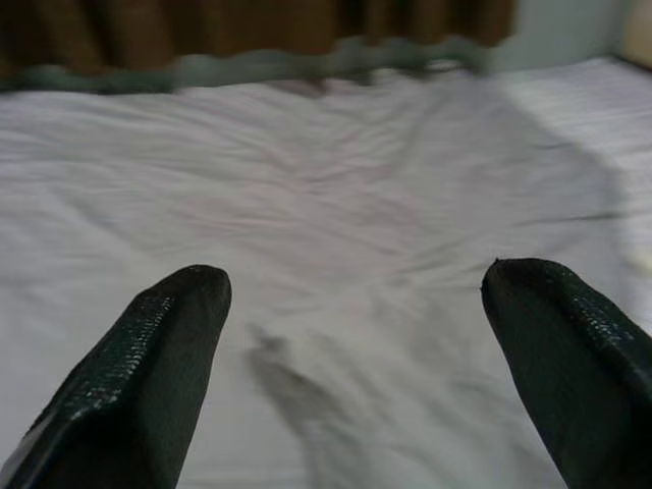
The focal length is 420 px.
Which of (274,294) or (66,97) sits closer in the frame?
(274,294)

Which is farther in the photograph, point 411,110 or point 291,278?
point 411,110

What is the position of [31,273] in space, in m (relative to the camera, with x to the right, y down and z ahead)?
(-0.362, 0.035, 0.492)

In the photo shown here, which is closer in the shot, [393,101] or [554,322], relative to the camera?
[554,322]

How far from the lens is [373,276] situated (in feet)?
1.53

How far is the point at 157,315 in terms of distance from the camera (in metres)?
0.07

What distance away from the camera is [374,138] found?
78.1cm

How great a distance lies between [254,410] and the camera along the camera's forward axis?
0.35 metres

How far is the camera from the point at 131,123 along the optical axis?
0.84 meters

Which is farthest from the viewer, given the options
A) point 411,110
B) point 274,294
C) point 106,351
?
point 411,110

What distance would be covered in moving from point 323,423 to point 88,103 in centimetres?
91.1

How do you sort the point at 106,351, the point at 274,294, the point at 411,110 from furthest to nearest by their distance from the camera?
1. the point at 411,110
2. the point at 274,294
3. the point at 106,351

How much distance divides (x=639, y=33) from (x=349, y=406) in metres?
1.16

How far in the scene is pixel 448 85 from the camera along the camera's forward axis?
3.075 feet

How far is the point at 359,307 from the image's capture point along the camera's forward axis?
36.6 centimetres

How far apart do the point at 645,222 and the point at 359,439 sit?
0.51 m

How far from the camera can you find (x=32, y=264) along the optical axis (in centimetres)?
50.2

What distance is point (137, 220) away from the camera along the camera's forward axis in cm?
57.0

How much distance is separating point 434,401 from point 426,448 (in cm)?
3.3

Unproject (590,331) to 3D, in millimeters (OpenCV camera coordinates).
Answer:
(42, 14, 65)

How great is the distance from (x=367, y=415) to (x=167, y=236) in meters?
0.37

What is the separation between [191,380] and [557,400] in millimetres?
67

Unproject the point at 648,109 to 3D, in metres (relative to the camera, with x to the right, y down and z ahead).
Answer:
(0.658, -0.279, 0.831)
